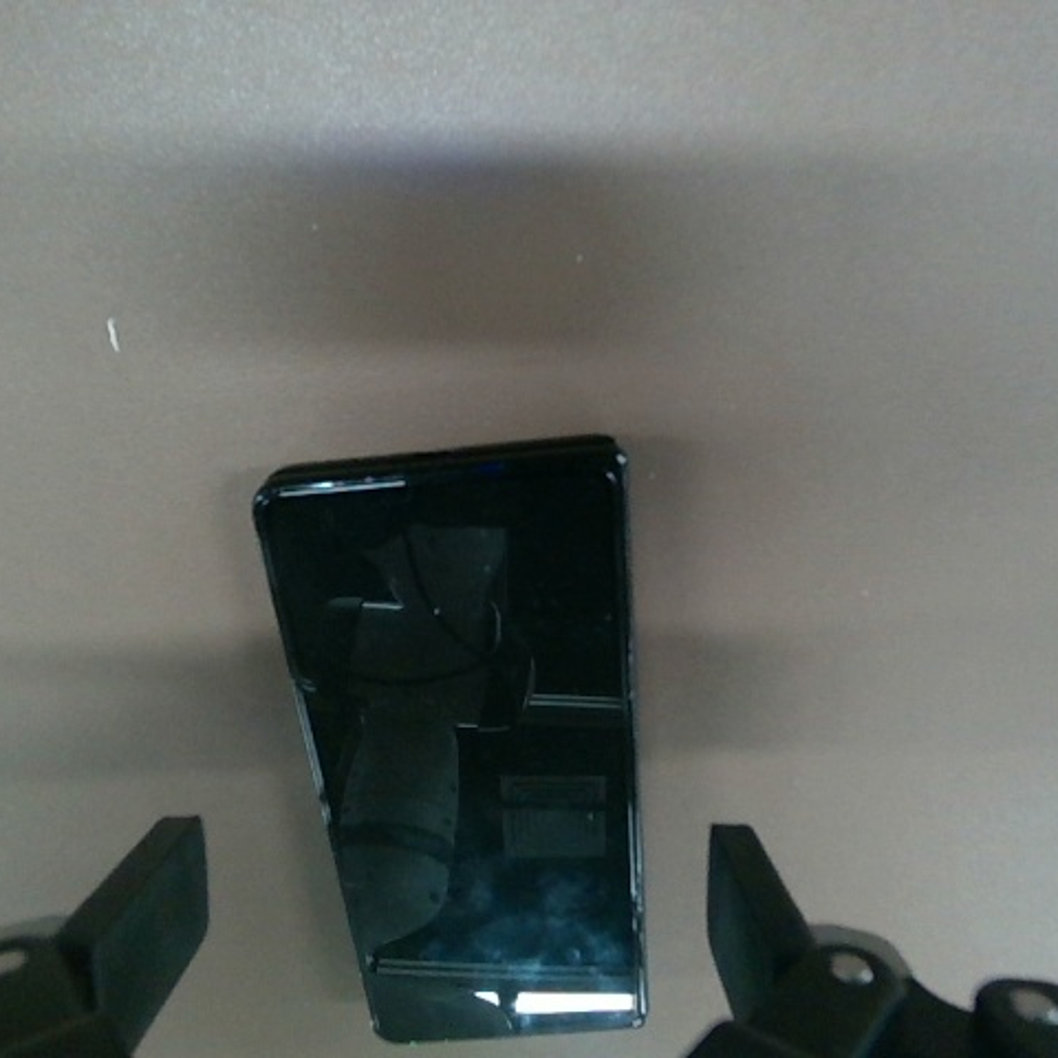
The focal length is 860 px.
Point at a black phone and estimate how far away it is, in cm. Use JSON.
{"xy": [463, 730], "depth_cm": 18.3}
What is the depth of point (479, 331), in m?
0.157
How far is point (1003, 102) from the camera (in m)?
0.145
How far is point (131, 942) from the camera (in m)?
0.121
